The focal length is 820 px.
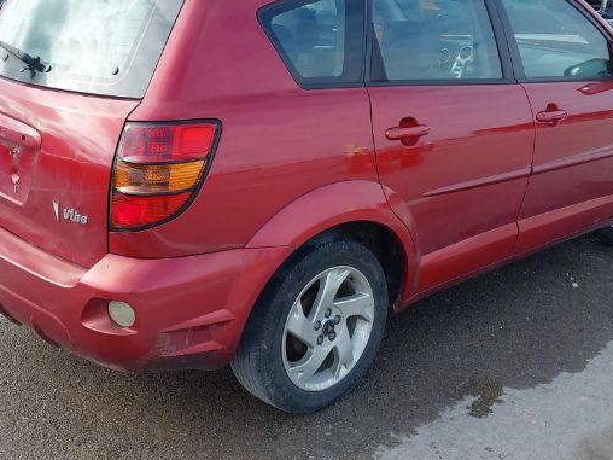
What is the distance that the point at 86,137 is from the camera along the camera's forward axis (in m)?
2.61

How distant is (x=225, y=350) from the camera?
9.17 ft

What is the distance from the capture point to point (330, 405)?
324 cm

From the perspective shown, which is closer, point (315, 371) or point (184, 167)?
point (184, 167)

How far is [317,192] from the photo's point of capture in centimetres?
286

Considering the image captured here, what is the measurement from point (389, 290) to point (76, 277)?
1.36 m

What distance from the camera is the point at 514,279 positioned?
455cm

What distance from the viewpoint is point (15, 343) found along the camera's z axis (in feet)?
12.1

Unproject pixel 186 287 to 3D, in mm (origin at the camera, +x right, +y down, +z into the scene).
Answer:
(-377, 182, 2603)

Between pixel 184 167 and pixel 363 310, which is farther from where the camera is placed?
pixel 363 310

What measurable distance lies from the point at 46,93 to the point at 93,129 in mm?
357

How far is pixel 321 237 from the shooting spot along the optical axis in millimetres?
2996

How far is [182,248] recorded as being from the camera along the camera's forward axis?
260 centimetres

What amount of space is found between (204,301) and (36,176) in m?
0.71

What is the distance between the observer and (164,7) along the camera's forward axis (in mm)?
2715

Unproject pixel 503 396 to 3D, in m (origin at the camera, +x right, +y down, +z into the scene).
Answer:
(0.81, 0.69, 3.37)

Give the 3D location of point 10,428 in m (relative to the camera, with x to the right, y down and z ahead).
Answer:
(-1.09, 0.73, 3.08)

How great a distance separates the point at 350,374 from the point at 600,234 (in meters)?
2.51

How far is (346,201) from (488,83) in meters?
0.98

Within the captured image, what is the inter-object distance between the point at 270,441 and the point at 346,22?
1.57m
